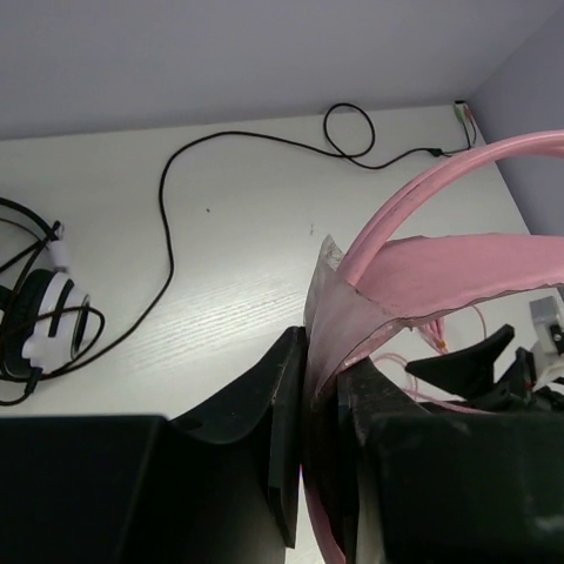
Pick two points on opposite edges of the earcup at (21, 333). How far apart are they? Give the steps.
Actual size ≈ 9.6 cm
Opposite edges: (12, 372), (38, 269)
Size in pixels = √((38 - 12)² + (372 - 269)²) = 106 px
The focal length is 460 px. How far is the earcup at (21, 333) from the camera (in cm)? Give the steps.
Distance = focal length · actual size / size in pixels = 460 · 9.6 / 106 = 41.7 cm
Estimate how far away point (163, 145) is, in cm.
60.9
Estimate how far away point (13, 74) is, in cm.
45.8
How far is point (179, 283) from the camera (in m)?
0.561
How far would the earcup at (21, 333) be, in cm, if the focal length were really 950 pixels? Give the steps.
Distance = focal length · actual size / size in pixels = 950 · 9.6 / 106 = 86.0 cm
